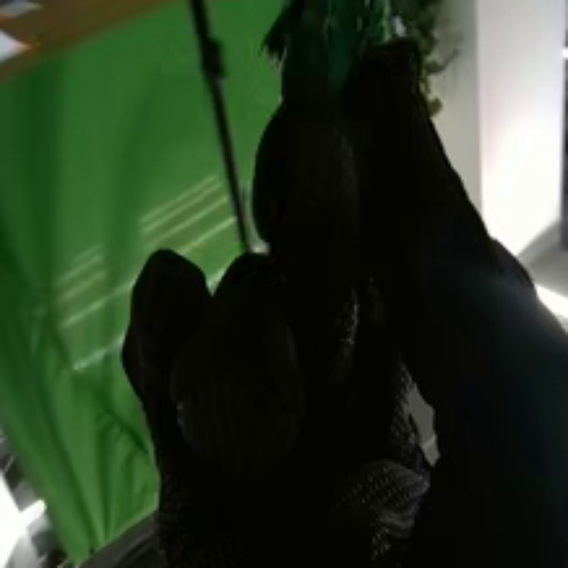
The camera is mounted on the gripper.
Estimate how far the spot at (525, 22) lies from the spot at (37, 251) in the physical scene. Give it in millimeters. Answer: 3277
What is the distance between the camera and the spot at (37, 285) in millimeters? Answer: 1149
Estimate the distance from the camera to the spot at (488, 19). Give it in millimeters. Answer: 2341
For the spot at (525, 22) and the spot at (37, 251), whose distance to the camera is larger? Answer: spot at (525, 22)
